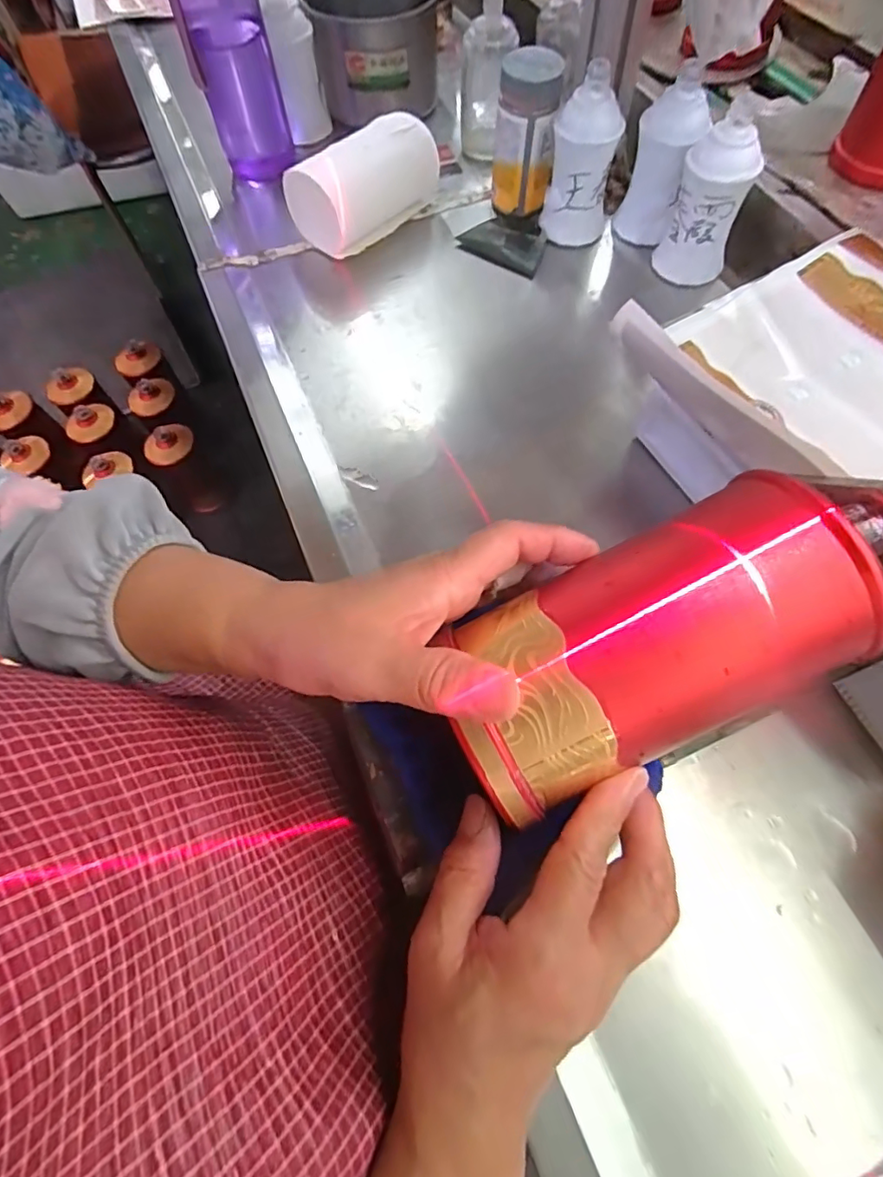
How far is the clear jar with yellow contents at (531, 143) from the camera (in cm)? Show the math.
Edge pixels: (537, 45), (516, 218)
Actual size ~ 15.5 cm
Size in the image = sqrt((537 - 516)**2 + (218 - 45)**2) = 174 px
Focal length ~ 550 px
Depth = focal length * actual size / size in the image = 550 * 15.5 / 174 = 49.0 cm
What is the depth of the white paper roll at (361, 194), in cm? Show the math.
Edge pixels: (294, 224), (435, 143)
Actual size ~ 14.9 cm
Size in the image = sqrt((435 - 294)**2 + (224 - 143)**2) = 163 px
Depth = focal length * actual size / size in the image = 550 * 14.9 / 163 = 50.3 cm
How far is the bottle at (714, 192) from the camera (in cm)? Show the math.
Edge pixels: (746, 99), (670, 283)
Actual size ~ 16.1 cm
Size in the image = sqrt((746 - 670)**2 + (283 - 99)**2) = 199 px
Depth = focal length * actual size / size in the image = 550 * 16.1 / 199 = 44.5 cm
